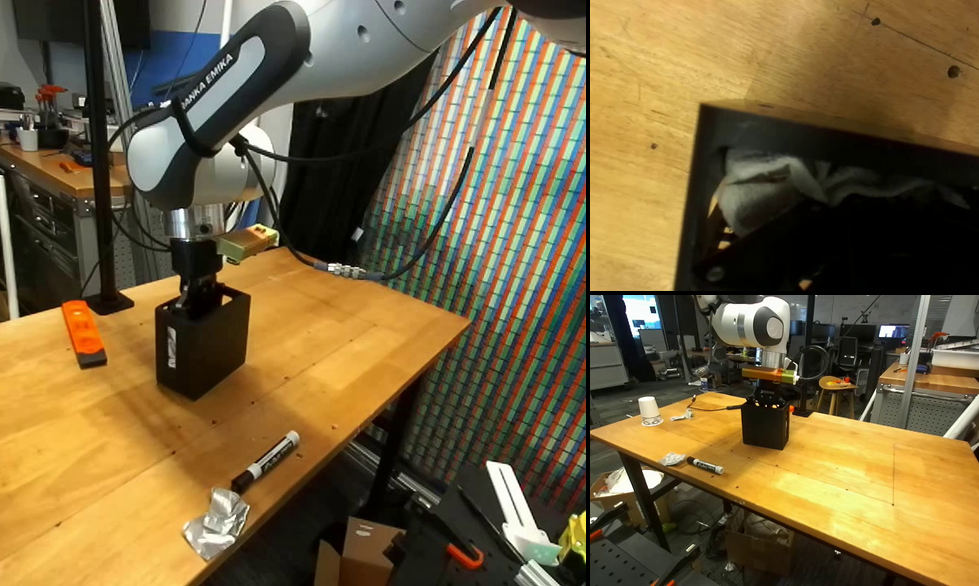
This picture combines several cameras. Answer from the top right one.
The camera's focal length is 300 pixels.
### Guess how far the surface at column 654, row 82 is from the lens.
The estimated depth of the surface at column 654, row 82 from the camera is 20.8 cm.

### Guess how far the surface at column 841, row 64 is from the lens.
The estimated depth of the surface at column 841, row 64 from the camera is 20.9 cm.

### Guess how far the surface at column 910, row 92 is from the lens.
The estimated depth of the surface at column 910, row 92 from the camera is 21.4 cm.

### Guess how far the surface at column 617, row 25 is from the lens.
The estimated depth of the surface at column 617, row 25 from the camera is 20.2 cm.

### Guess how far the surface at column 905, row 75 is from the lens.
The estimated depth of the surface at column 905, row 75 from the camera is 21.1 cm.

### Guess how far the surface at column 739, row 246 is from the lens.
The estimated depth of the surface at column 739, row 246 from the camera is 9.8 cm.

